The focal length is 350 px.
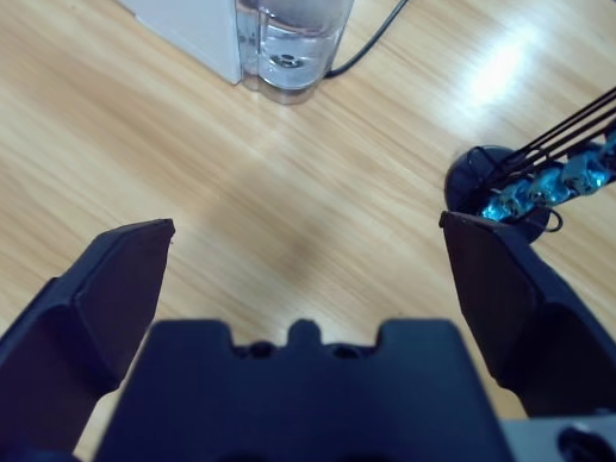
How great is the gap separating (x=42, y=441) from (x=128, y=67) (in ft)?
1.21

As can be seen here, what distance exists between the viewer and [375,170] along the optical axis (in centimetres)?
35.9

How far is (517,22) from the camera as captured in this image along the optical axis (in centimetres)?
42.7

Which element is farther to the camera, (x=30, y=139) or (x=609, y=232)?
(x=609, y=232)

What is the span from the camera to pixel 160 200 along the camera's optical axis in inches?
12.71

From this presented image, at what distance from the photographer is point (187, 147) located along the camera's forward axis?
338 millimetres

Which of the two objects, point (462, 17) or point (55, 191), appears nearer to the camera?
point (55, 191)

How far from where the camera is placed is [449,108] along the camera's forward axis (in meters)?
0.39

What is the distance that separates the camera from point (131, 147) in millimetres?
331

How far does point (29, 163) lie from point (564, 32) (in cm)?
60.2

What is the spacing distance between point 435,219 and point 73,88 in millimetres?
372

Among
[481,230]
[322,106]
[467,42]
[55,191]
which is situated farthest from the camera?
[467,42]

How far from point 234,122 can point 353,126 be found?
12.0cm

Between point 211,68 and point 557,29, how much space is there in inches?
16.32

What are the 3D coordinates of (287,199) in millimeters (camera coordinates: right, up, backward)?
(-19, 30, -340)

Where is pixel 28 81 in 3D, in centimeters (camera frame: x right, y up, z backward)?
(-26.5, 14.2, -33.2)

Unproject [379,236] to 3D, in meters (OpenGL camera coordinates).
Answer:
(0.069, -0.005, -0.343)

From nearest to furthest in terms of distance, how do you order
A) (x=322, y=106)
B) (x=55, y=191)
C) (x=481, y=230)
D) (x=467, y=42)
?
(x=481, y=230) < (x=55, y=191) < (x=322, y=106) < (x=467, y=42)

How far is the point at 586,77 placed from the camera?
421mm

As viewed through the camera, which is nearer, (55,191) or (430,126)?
(55,191)

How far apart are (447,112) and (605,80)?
0.22 m

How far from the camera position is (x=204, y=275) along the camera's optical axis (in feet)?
1.02

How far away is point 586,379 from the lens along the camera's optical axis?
6.5 centimetres
